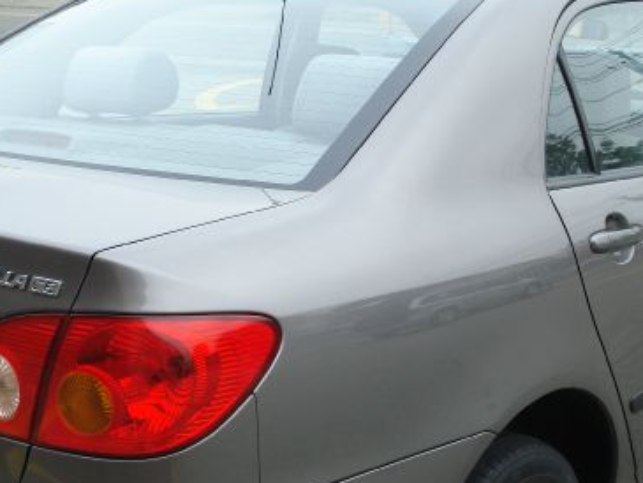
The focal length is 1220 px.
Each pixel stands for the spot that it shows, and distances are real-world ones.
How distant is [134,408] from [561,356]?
0.99 meters

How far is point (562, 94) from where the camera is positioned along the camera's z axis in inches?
110

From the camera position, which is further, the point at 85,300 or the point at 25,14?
the point at 25,14

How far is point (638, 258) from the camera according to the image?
2787 mm

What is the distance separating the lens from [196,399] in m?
1.91

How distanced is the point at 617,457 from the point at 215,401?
128cm

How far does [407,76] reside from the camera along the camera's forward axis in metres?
2.52

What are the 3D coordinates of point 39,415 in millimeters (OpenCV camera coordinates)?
(-453, 279, 1974)

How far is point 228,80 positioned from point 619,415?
1217 millimetres

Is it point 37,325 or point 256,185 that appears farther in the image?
point 256,185

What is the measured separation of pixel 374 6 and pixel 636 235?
817 mm

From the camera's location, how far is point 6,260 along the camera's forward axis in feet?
6.65

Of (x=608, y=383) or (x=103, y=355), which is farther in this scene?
(x=608, y=383)

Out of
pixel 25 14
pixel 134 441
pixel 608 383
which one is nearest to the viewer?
pixel 134 441

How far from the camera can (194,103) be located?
9.68 ft

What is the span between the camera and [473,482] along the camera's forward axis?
235cm

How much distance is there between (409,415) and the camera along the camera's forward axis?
85.2 inches

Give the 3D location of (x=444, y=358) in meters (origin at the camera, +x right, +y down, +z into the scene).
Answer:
(0.23, 0.21, 2.23)

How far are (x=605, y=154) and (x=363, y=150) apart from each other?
79 cm

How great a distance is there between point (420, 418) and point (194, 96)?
115 cm

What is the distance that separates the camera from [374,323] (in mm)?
2115

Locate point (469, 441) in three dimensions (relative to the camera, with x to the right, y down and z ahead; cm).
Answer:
(28, 37, 228)

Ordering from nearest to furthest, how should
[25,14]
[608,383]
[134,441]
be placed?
[134,441], [608,383], [25,14]
